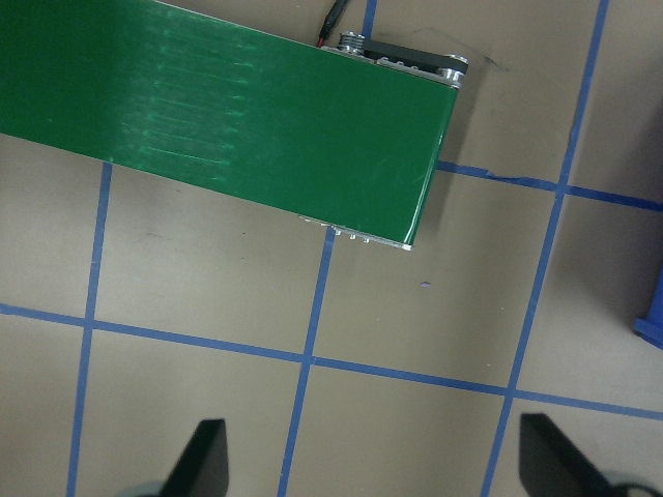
Input: Distance, the spot at pixel x=410, y=343 to the spot at pixel x=529, y=173?
A) 23.0 cm B) 7.5 cm C) 13.1 cm
Output: A
Input: Less than 90 cm between the lens and the spot at pixel x=9, y=245?
A) No B) Yes
Output: B
Input: What distance separates the spot at pixel x=387, y=421 from the camera?
A) 28.5 cm B) 56.0 cm
Output: B
